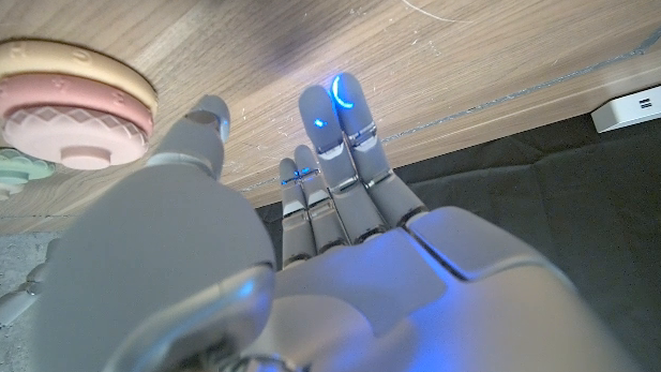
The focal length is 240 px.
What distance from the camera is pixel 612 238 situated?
0.476 metres

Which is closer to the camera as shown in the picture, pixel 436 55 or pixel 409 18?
pixel 409 18

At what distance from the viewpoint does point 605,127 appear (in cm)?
48.6

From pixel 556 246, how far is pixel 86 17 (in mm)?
749

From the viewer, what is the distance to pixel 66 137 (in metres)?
0.158

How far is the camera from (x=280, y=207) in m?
0.856

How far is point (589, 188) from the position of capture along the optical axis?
0.504 m

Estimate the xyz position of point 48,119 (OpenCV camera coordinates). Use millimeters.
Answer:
(-177, -38, 149)

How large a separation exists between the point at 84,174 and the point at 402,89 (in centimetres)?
45.6

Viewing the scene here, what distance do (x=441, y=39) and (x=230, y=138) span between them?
26.5 cm

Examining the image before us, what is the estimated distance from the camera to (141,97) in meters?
0.188

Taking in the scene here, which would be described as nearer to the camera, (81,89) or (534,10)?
(81,89)

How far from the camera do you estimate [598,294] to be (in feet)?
1.535

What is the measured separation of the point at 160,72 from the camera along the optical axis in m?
0.192

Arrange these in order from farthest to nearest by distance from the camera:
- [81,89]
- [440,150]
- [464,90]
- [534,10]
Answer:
1. [440,150]
2. [464,90]
3. [534,10]
4. [81,89]

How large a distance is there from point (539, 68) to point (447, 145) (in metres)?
0.257

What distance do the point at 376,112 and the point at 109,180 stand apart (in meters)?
0.434

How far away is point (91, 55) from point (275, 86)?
132 millimetres

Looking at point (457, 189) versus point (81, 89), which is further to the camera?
point (457, 189)

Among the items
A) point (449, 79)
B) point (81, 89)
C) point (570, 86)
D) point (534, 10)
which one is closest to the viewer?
point (81, 89)

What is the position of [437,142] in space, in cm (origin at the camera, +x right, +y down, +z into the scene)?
(22.7, -8.5, 51.6)

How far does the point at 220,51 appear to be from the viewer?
0.185 m

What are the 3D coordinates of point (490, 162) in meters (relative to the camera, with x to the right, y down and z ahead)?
(0.386, -0.052, 0.589)
